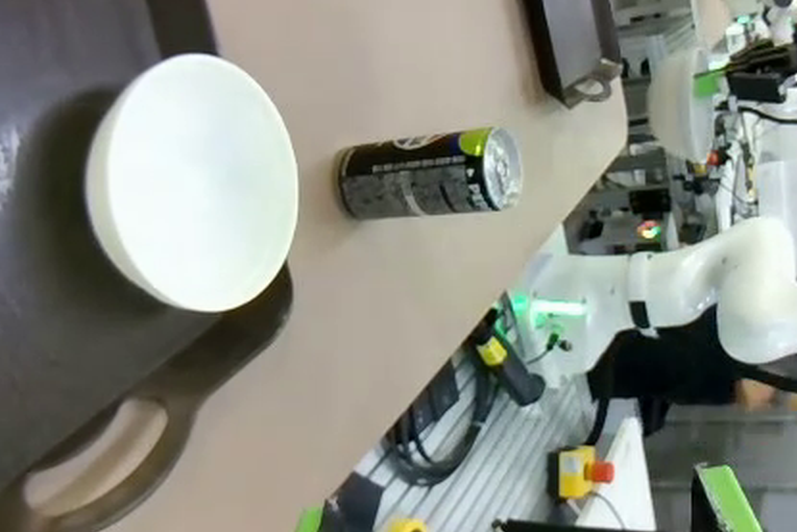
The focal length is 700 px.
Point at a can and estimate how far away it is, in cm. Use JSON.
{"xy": [431, 175], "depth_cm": 41.3}
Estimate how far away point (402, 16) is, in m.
0.533
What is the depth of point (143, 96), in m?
0.272
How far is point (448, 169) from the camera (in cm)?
40.6
